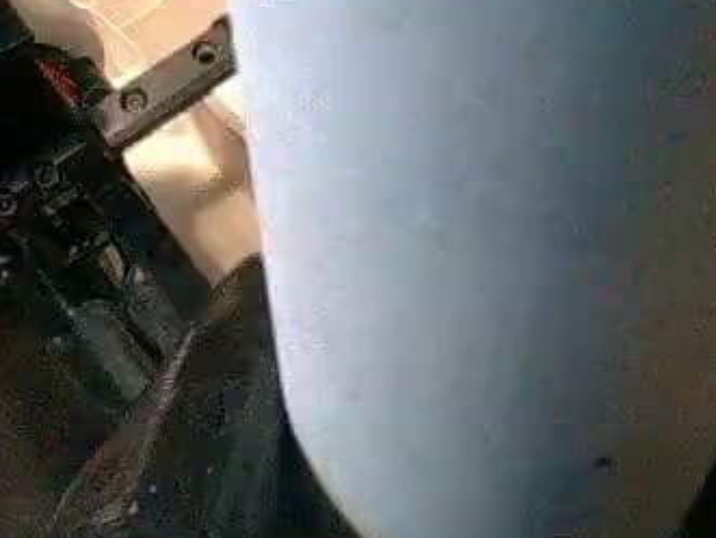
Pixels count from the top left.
Point (x=442, y=381) and point (x=46, y=253): which one is nearer to the camera?
Point (x=442, y=381).
How much is the distance from point (x=451, y=400) to the leg at (x=565, y=87)?
Around 2.6cm.
how far is point (x=46, y=253) from point (x=364, y=212) in real life
Around 20.3cm.
depth of point (x=319, y=316)
Around 6.4cm.
